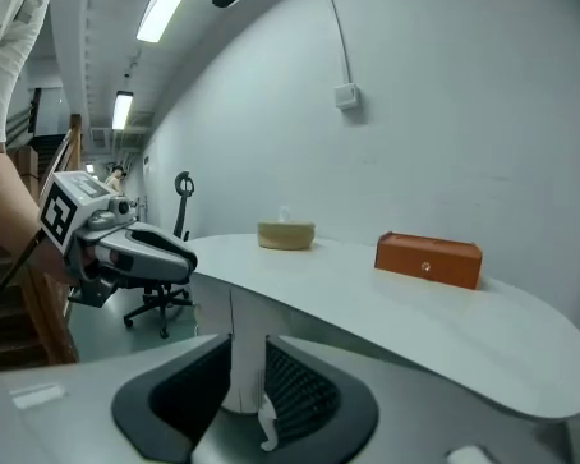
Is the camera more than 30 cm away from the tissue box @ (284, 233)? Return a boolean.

true

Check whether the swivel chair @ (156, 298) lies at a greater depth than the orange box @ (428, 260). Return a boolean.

true

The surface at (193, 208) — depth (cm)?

177.0 cm

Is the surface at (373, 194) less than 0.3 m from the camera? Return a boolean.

false

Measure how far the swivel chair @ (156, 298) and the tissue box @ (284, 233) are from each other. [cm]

132.3 cm

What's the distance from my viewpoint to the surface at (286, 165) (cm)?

97.3 cm

